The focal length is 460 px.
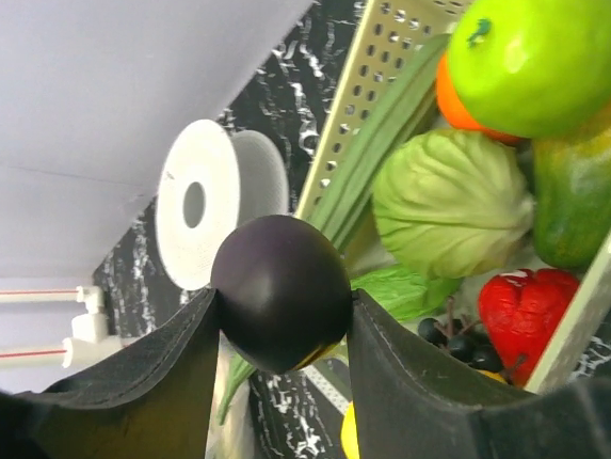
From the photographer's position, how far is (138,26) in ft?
1.61

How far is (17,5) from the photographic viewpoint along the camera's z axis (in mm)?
435

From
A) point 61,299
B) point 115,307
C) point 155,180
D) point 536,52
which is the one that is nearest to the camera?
point 536,52

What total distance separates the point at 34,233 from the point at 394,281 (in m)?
0.71

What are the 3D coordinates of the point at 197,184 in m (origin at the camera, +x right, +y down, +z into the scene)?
(-0.127, -0.053, 0.541)

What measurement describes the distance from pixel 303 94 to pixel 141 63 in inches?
7.78

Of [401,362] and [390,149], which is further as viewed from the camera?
[390,149]

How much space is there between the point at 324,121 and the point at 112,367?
0.42 metres

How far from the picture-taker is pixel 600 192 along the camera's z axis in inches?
9.39

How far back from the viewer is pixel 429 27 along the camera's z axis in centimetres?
35.1

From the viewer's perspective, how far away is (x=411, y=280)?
0.34m

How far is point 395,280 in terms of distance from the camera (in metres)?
0.35

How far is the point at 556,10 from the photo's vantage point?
7.83 inches

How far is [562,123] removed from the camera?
222mm

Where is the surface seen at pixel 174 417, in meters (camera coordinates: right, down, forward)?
(-0.025, 0.036, 0.087)

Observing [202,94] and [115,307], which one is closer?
[202,94]

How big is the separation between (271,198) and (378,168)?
208mm

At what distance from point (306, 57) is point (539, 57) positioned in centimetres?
33.8

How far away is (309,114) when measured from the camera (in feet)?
1.62

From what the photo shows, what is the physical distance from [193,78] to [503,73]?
1.468ft

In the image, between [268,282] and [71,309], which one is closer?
[268,282]

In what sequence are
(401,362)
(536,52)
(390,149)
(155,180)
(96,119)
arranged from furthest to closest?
(155,180)
(96,119)
(390,149)
(536,52)
(401,362)

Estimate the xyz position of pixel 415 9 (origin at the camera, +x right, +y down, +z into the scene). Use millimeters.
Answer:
(80, -161, 342)
